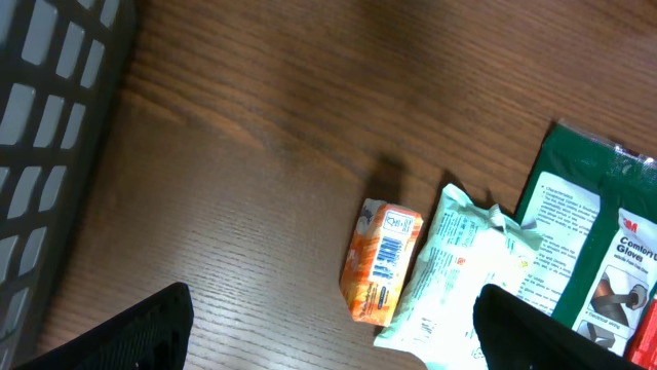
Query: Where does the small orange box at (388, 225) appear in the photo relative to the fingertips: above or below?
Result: above
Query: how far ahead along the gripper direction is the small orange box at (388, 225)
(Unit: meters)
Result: 0.101
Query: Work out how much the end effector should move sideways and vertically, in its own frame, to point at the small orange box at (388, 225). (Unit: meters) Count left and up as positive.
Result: (-0.035, -0.039)
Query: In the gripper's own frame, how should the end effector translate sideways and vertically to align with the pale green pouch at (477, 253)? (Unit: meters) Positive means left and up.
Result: (-0.104, -0.074)
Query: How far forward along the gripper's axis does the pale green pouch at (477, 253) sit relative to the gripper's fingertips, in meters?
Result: 0.118
